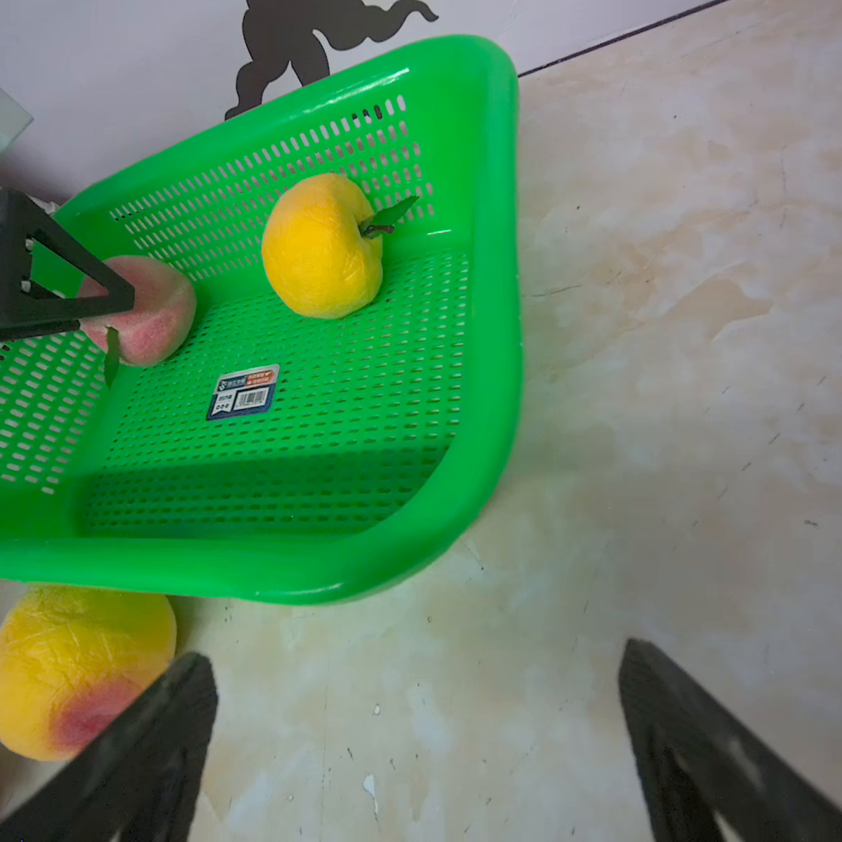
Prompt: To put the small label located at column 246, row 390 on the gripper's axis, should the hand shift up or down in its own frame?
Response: Down.

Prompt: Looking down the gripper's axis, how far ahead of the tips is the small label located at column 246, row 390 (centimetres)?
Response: 23.1 centimetres.

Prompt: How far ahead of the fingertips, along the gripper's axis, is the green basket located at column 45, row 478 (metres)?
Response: 0.209 metres.

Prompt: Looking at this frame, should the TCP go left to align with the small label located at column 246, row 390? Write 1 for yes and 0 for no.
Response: 1

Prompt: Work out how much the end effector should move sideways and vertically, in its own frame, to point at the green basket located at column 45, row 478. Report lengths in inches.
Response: Left: 10.3 inches and down: 3.9 inches.

